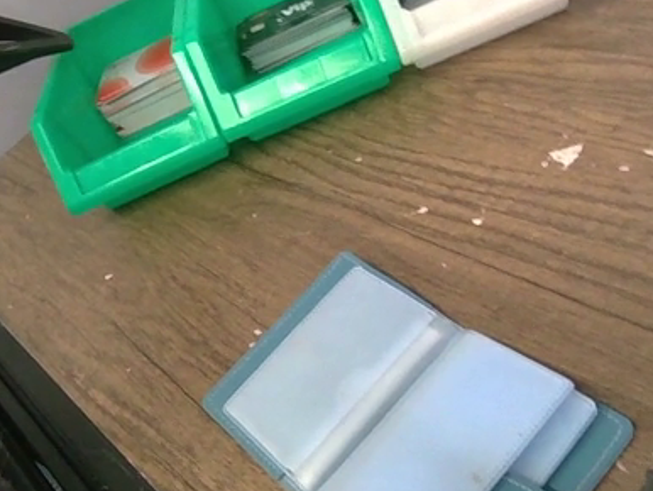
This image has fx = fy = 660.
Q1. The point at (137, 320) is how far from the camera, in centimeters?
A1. I'd estimate 39.2 centimeters.

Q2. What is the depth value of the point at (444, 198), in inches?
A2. 14.1 inches or so.

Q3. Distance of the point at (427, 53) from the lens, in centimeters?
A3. About 41.0 centimeters.

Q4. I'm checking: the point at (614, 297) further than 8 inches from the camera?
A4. Yes

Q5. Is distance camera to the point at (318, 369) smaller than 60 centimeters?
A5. Yes

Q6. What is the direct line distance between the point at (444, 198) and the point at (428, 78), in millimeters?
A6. Approximately 114 millimeters.

